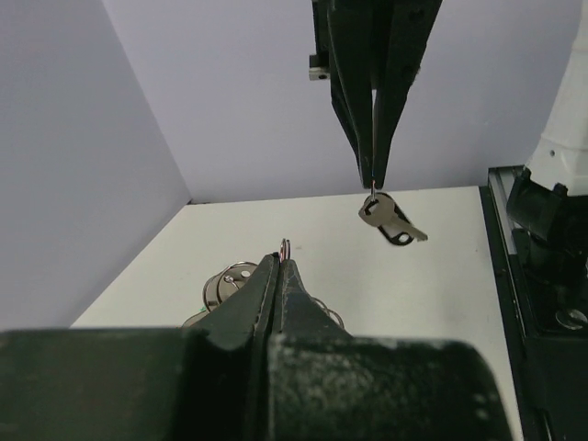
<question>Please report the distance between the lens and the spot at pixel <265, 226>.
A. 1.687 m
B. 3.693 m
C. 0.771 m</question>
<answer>C</answer>
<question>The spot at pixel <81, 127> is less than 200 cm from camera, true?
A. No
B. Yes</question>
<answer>B</answer>
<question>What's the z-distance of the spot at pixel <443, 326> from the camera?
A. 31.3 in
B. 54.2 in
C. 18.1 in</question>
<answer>C</answer>
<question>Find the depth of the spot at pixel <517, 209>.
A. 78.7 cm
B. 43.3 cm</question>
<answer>B</answer>
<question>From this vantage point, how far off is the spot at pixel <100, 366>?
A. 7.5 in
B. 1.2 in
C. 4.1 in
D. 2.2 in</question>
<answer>B</answer>
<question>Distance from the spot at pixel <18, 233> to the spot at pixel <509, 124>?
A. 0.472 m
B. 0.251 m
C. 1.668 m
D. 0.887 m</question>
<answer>D</answer>
